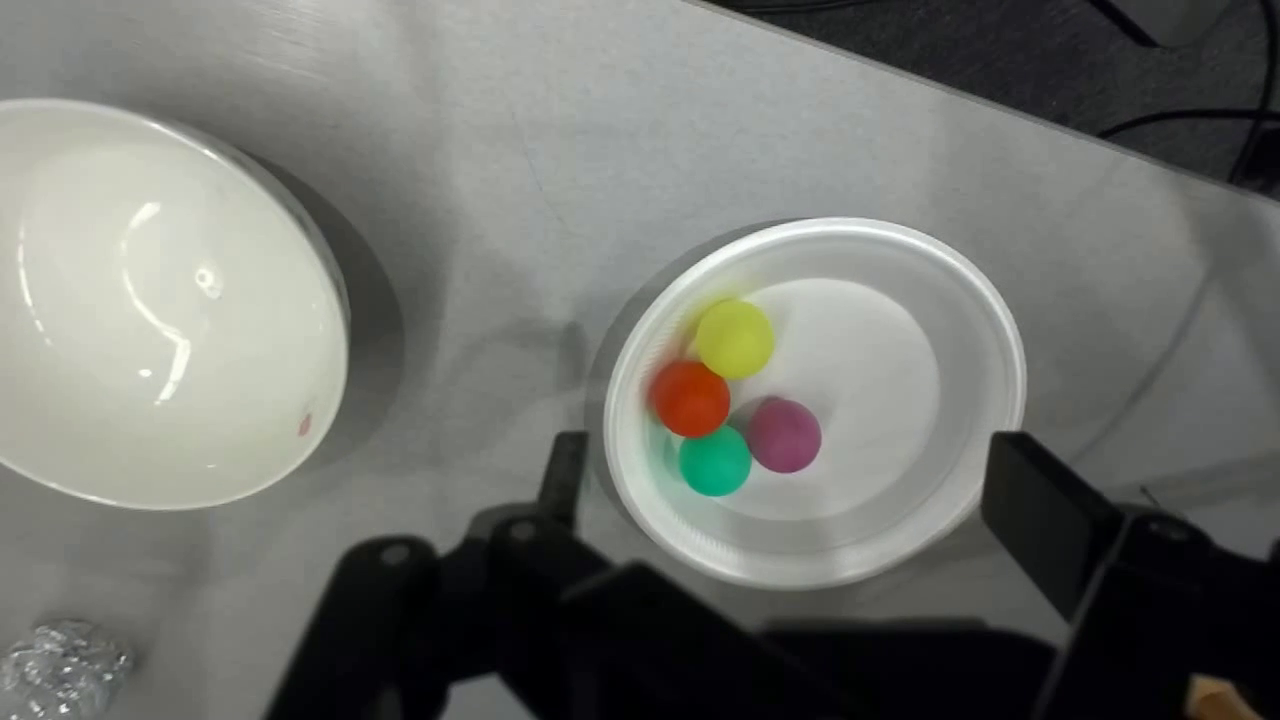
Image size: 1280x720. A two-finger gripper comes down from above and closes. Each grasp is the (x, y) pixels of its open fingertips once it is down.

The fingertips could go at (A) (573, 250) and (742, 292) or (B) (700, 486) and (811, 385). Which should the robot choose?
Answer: B

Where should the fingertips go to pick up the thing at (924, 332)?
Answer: [[615, 308], [778, 342]]

